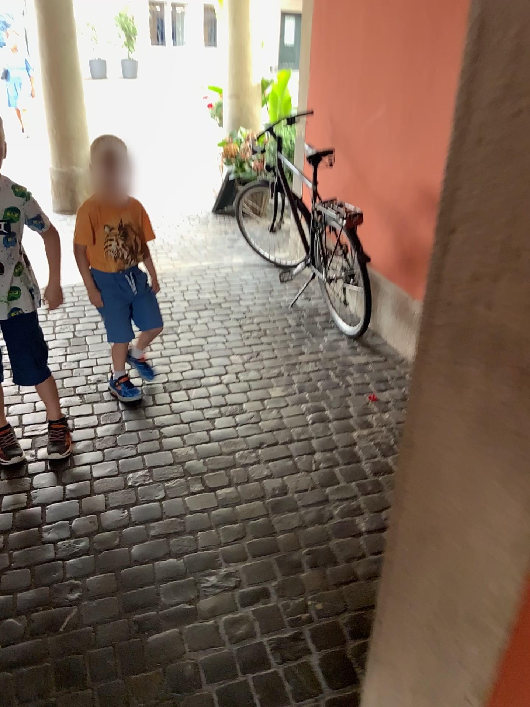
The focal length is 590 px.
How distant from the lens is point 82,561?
1.88 metres

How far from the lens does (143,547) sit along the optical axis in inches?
76.4

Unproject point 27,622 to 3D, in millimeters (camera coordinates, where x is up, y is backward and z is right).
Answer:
(-763, -1677, -675)

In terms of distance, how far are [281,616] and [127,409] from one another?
126cm

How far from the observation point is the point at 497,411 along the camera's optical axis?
0.48 metres

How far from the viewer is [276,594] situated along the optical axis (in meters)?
1.80

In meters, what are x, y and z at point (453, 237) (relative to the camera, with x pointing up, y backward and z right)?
(0.11, -0.53, 0.17)

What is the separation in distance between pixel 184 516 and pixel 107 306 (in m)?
0.98

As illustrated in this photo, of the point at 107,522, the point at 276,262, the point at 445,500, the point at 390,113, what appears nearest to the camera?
the point at 445,500

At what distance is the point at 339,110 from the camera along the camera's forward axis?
11.8 feet

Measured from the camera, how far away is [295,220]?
361 cm

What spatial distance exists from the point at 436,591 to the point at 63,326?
3.17m

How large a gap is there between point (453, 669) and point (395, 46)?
9.90ft

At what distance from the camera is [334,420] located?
8.67 ft

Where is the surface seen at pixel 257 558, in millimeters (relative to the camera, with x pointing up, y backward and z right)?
(-668, -1923, -26)

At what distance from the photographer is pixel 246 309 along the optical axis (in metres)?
3.72

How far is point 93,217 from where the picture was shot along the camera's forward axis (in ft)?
7.71

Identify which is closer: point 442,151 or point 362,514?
point 362,514

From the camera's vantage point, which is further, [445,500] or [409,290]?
[409,290]

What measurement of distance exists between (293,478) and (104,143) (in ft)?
4.80

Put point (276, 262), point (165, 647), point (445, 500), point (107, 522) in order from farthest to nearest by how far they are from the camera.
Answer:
point (276, 262) > point (107, 522) > point (165, 647) > point (445, 500)

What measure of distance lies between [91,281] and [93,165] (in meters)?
0.50

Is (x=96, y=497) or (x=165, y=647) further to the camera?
(x=96, y=497)
